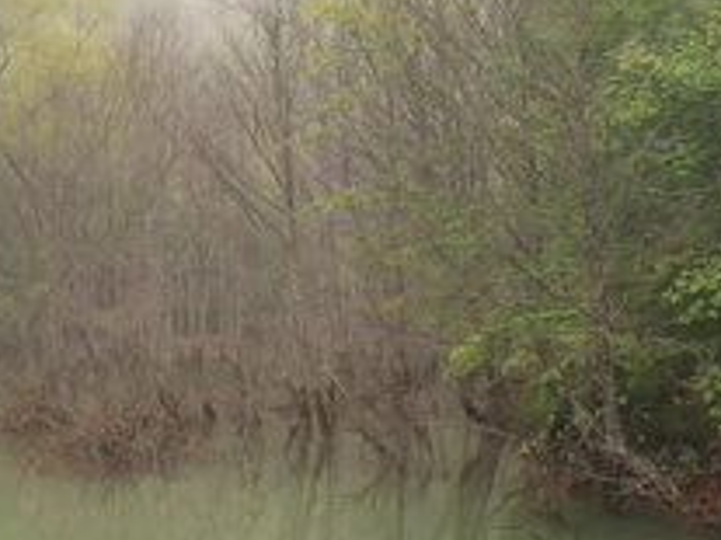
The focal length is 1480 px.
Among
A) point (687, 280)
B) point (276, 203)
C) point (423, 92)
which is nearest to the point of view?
point (687, 280)

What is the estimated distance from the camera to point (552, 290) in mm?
16826

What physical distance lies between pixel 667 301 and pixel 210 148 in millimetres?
10935

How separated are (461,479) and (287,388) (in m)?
3.75

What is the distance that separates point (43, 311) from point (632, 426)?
14247mm

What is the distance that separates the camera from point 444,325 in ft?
61.5

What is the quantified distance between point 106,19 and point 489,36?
25.6m

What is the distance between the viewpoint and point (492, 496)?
21.0m

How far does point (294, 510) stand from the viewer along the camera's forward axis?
65.3ft

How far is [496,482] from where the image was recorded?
22.1m

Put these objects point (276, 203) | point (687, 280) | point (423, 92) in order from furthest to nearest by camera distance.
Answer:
1. point (276, 203)
2. point (423, 92)
3. point (687, 280)

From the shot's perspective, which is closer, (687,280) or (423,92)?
(687,280)

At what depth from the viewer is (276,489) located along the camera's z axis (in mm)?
21282

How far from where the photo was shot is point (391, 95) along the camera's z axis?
845 inches

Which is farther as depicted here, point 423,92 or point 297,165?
point 297,165

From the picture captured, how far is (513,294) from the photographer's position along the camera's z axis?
679 inches

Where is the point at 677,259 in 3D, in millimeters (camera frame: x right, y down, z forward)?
(3250, -100, 16136)

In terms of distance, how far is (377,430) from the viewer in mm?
22131

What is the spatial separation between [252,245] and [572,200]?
13893 millimetres

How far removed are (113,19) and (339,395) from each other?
2283cm

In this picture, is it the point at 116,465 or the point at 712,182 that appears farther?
the point at 116,465

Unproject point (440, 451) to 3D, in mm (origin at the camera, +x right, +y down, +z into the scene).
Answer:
(1218, 2855, 23637)

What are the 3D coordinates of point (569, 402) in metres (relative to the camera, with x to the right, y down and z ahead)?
(2.44, 1.59, 18.18)
